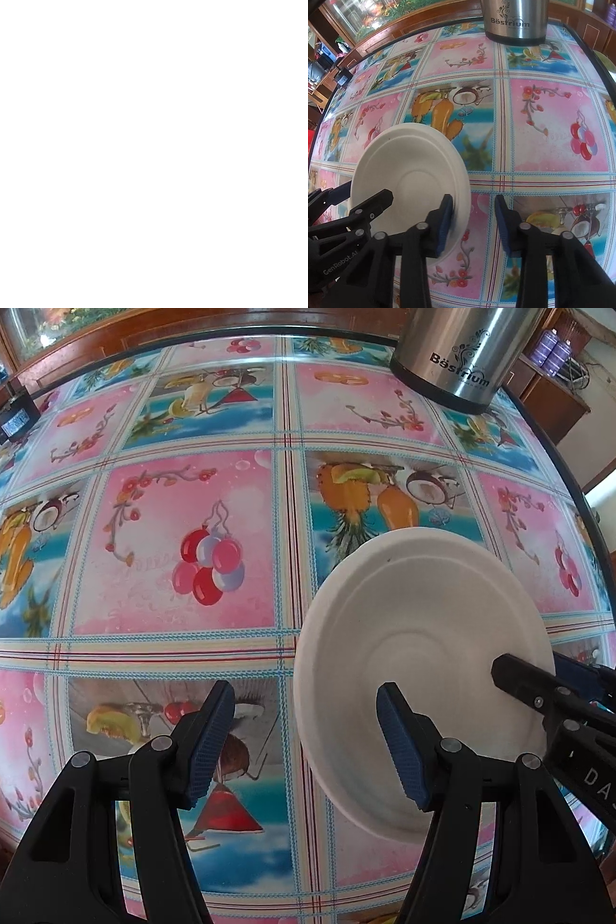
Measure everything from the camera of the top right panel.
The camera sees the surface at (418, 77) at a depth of 21.6 centimetres.
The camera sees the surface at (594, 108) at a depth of 12.8 centimetres.
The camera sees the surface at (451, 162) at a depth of 10.8 centimetres.
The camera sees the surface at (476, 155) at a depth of 14.9 centimetres.
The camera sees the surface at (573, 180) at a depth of 11.4 centimetres.
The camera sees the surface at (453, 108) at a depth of 17.6 centimetres.
